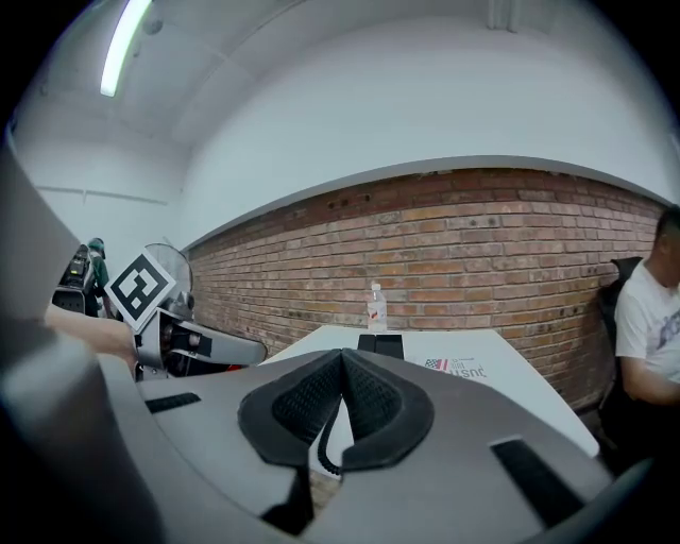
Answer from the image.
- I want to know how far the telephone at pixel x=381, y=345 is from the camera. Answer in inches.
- 15.4 in
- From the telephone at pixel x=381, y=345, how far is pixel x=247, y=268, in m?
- 1.135 m
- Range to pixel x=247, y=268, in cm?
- 113.2 cm
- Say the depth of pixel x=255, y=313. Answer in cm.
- 110.4 cm
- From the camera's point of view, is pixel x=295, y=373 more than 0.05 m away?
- yes
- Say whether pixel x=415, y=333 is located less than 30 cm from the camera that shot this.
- no
